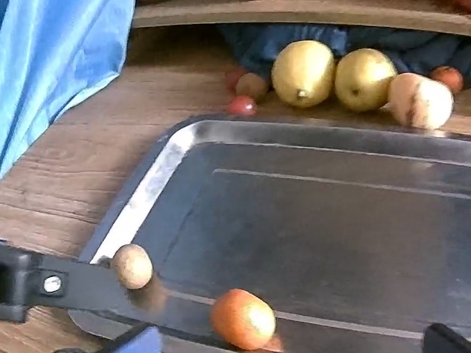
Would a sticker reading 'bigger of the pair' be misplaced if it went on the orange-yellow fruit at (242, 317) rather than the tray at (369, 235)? Yes
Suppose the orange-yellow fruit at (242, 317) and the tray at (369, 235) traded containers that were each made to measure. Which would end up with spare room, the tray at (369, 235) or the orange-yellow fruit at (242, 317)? The orange-yellow fruit
